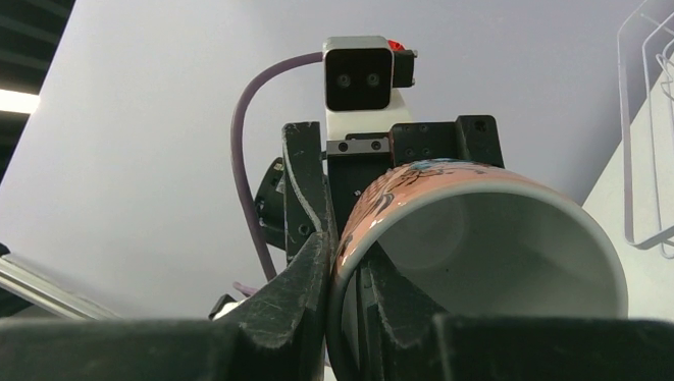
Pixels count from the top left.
Verify: the point at (228, 29) has smaller depth from the camera than the mug seen at (495, 239). (Y/N) -> N
What is the distance between the point at (609, 255) and the mug seen at (495, 239), measured point to point (cm)? Digits only. -> 5.5
Camera distance of the point at (609, 255) (cm)? Digits only. -> 11.7
